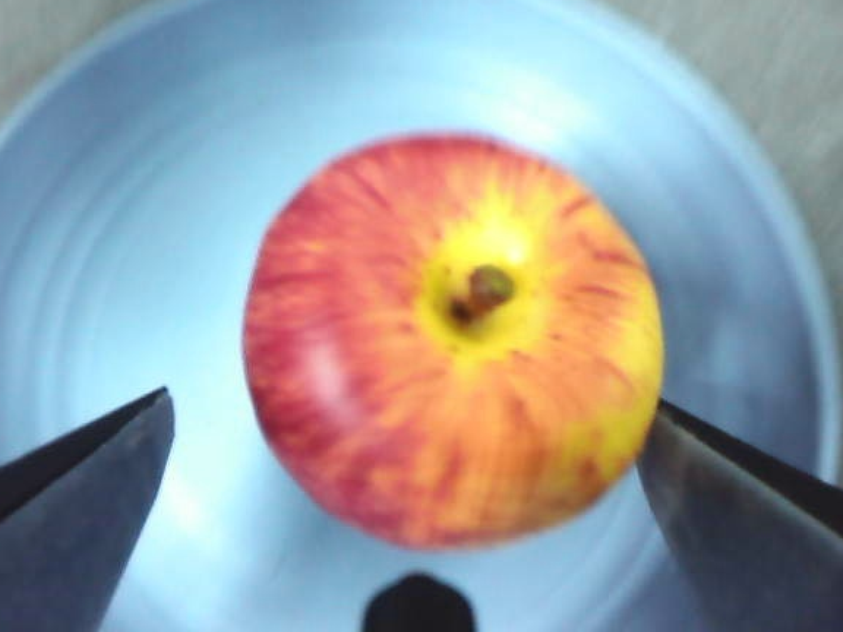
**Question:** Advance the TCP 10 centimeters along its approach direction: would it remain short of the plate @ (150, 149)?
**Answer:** nope

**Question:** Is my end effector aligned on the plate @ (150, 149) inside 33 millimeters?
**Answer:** nope

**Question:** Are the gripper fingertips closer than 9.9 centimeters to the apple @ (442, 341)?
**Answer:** yep

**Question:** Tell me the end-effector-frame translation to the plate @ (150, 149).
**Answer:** left 7.1 centimeters, up 4.0 centimeters, forward 6.6 centimeters

